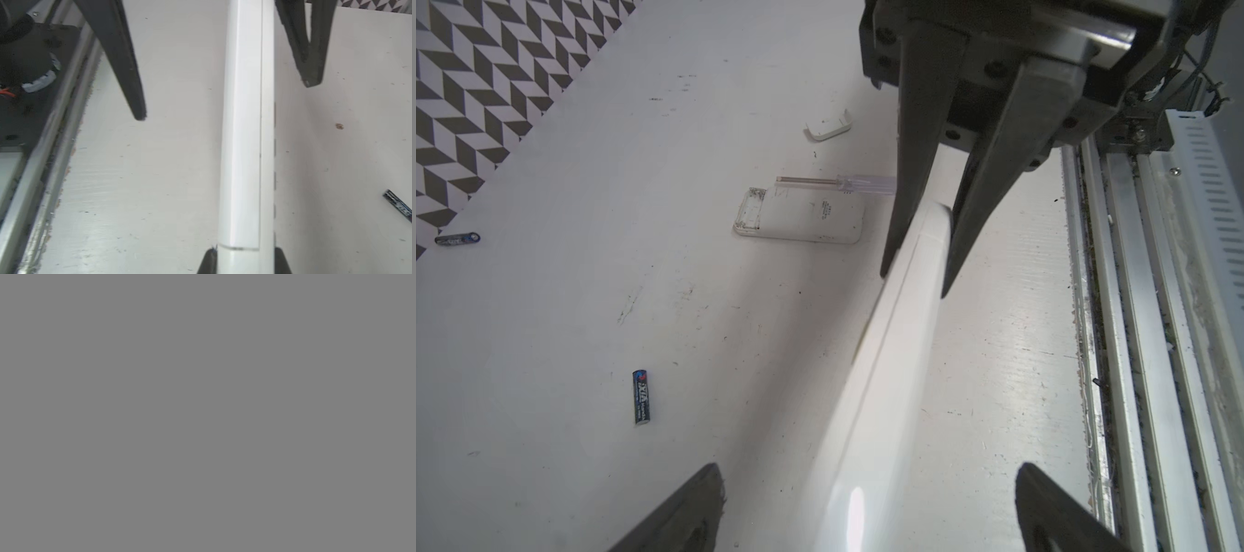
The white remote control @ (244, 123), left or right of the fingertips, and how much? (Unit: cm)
0.3 cm to the right
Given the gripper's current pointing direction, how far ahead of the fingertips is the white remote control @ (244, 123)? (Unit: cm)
0.8 cm
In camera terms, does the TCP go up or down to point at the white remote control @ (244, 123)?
up
